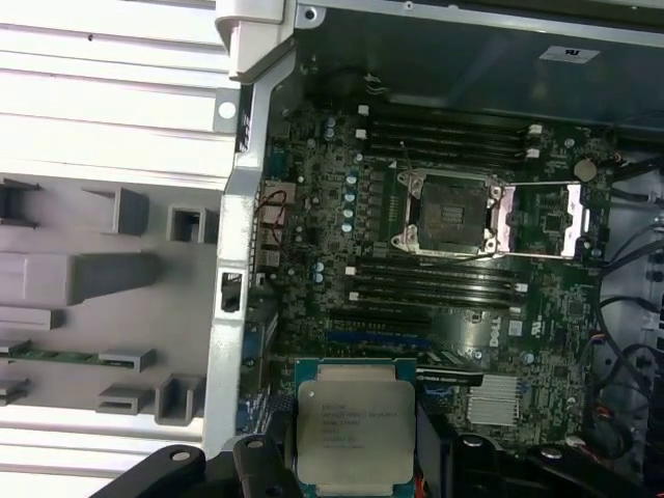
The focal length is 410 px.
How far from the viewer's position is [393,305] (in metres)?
0.364

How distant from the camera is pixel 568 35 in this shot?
216mm

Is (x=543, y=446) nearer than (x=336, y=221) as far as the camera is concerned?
Yes

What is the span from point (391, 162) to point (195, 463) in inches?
12.15

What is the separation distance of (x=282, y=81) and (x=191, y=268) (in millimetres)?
205

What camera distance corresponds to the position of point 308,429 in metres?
0.145

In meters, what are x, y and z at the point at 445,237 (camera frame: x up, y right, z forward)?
(0.015, 0.100, 0.363)

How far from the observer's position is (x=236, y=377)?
20.9 cm

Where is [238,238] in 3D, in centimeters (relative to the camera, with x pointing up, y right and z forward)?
(0.8, -4.8, 20.8)

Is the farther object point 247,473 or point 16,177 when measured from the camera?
point 16,177

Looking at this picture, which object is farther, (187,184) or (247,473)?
(187,184)

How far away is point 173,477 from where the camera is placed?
89 millimetres

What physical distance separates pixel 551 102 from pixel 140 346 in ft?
1.341

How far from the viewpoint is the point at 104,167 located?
0.370 meters

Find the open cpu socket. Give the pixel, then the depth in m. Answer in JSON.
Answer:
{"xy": [450, 214], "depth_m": 0.363}

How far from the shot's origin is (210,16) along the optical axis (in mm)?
368

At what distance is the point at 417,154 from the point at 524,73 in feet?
0.345

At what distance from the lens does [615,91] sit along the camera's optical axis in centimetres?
29.6
